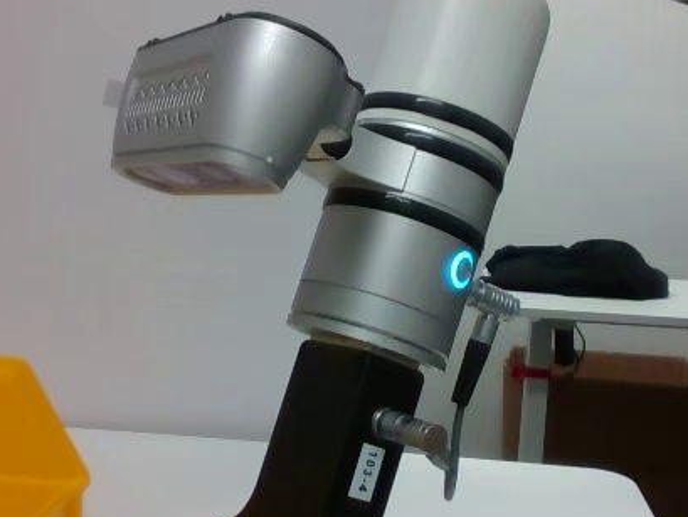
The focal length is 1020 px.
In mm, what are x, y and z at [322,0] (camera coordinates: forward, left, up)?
(777, 16, 192)

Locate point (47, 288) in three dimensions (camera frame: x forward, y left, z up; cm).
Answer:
(82.0, 23.7, -2.4)

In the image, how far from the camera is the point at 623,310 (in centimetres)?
202.8

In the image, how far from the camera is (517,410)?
2619 mm

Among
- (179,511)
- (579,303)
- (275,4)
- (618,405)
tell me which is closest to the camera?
(179,511)

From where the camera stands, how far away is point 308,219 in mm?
799

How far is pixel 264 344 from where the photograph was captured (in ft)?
2.672

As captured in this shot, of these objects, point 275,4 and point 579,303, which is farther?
point 579,303

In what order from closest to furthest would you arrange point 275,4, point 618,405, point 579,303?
1. point 275,4
2. point 579,303
3. point 618,405

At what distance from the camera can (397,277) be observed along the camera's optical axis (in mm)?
346

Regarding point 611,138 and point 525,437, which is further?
point 611,138

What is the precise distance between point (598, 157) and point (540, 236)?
24.7 cm

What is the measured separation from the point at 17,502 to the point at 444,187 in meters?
0.291

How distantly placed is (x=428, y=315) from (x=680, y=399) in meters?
2.265

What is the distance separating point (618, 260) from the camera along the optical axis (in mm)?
2110

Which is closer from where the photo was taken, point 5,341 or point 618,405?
point 5,341

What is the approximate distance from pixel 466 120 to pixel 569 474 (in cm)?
46.8

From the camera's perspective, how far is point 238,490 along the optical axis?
0.691 meters

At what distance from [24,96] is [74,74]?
44mm

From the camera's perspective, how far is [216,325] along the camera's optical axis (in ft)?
2.673

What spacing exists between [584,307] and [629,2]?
98.7cm

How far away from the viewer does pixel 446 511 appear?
0.670 m

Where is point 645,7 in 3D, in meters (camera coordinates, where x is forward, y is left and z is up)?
(2.632, -0.756, 0.629)
